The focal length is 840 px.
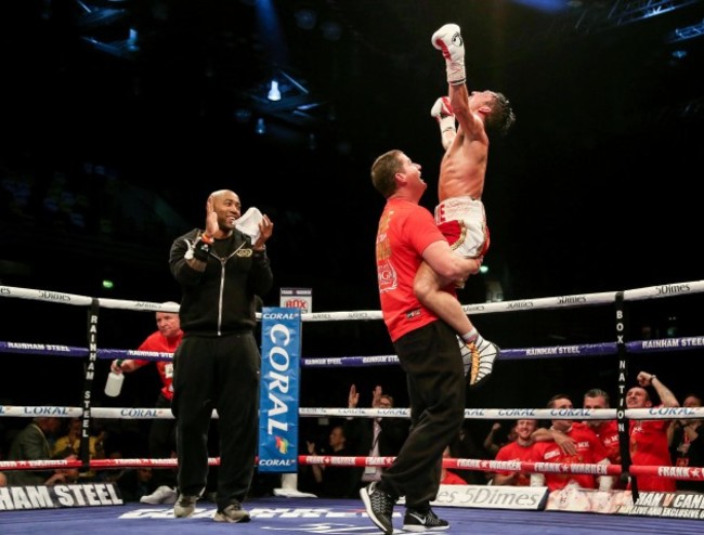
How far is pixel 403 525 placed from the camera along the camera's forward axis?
2785mm

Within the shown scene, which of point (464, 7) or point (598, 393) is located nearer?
point (598, 393)

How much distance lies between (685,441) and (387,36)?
744cm

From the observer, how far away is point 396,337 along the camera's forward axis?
2766mm

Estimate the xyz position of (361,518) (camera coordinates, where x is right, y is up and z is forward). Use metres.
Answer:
(0.04, -1.00, 3.34)

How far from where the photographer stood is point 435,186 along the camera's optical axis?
1347 cm

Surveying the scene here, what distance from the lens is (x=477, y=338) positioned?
109 inches

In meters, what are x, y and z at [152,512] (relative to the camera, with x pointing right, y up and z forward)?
(-0.84, -1.03, 3.52)

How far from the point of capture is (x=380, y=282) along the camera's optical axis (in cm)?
286

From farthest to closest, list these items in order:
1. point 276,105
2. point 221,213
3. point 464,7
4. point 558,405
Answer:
point 276,105
point 464,7
point 558,405
point 221,213

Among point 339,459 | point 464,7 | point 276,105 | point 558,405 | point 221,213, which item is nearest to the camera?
point 221,213

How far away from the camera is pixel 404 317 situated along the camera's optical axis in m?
2.75

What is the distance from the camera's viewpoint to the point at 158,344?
4867 millimetres

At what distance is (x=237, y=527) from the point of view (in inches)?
114

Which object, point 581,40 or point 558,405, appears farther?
point 581,40

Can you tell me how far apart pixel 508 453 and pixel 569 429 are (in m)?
0.43

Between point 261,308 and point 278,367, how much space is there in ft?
1.06

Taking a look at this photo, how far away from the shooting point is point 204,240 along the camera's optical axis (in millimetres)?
3244

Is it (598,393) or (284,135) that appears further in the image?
(284,135)

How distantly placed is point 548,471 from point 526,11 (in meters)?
7.76

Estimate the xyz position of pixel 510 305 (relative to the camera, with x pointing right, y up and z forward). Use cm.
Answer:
(72, -18, 381)

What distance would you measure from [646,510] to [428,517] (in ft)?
3.76

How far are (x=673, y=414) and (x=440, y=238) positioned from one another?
1.24m
